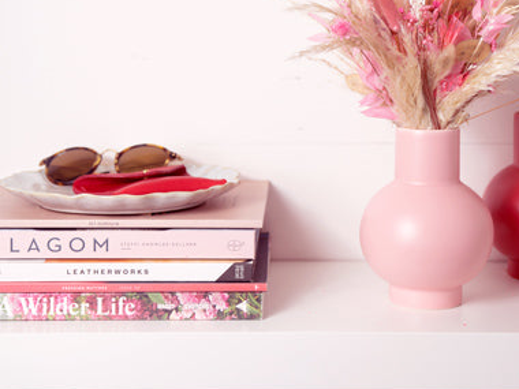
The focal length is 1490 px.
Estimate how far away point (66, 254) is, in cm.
136.1
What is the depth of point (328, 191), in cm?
157.9
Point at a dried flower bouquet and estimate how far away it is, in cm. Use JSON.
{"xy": [437, 11], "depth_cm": 136.7}
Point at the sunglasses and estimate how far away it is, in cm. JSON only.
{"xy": [93, 159], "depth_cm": 148.4}
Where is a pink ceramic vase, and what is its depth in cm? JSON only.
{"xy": [426, 224], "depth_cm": 136.2}
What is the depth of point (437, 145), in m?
1.391
